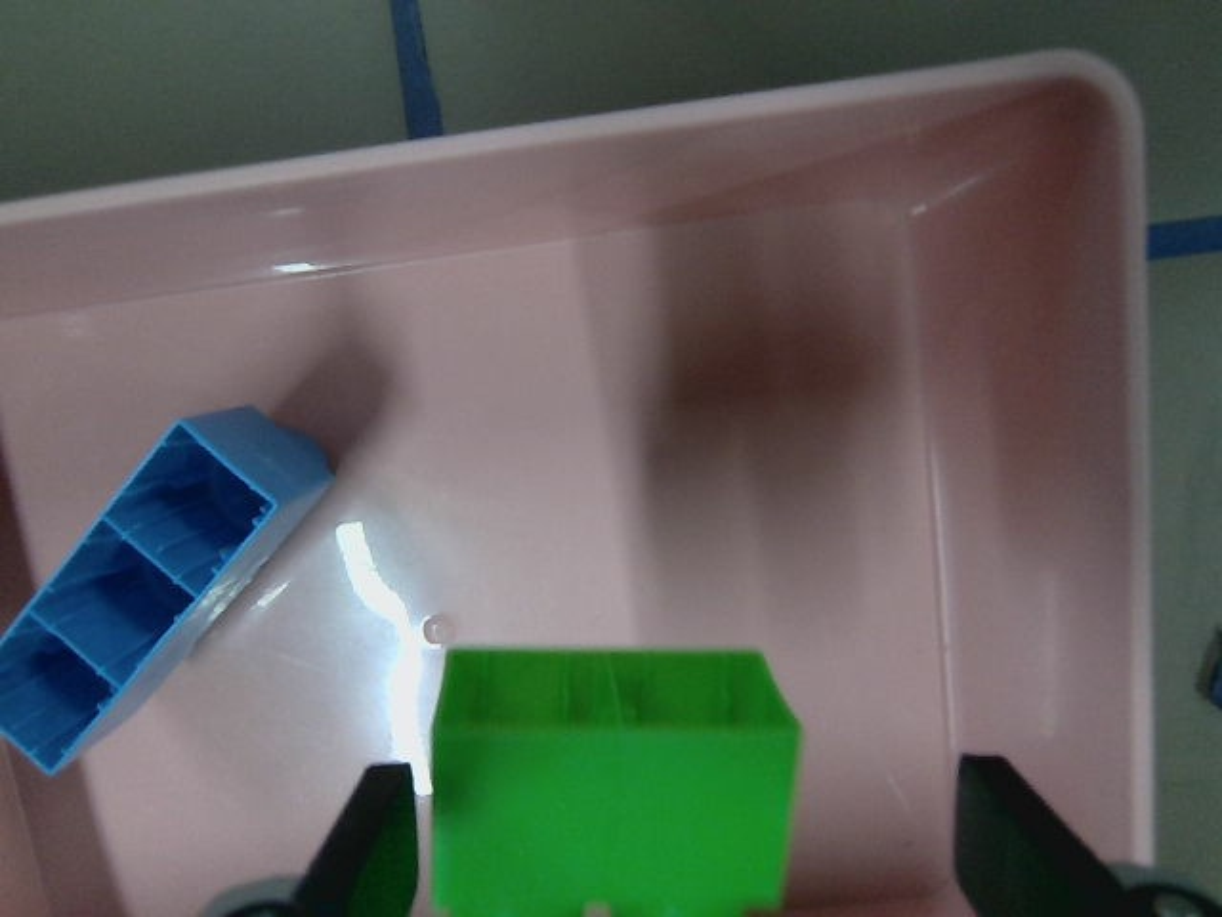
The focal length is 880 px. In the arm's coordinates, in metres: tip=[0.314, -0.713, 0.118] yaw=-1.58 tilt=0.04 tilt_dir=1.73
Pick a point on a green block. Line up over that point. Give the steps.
Green block: pixel (613, 772)
Going straight down, the gripper lands at: (682, 784)
Error right in the picture ≈ -0.011 m
Error up in the picture ≈ 0.009 m
Picture right, in the arm's axes = (cos(yaw), sin(yaw)) = (cos(-1.58), sin(-1.58)) = (-0.009, -1.000)
Picture up, in the arm's axes = (-sin(yaw), cos(yaw)) = (1.000, -0.009)
Move = error right * picture right + error up * picture up = -0.011 * (-0.009, -1.000) + 0.009 * (1.000, -0.009) = (0.009, 0.011) m
New position = tip + move = (0.314, -0.713) + (0.009, 0.011) = (0.323, -0.702) m
Distance to move = sqrt(0.009^2 + 0.011^2) = 0.014 m
Lined up already (within 0.02 m)? 0.014 < 0.02, so yes
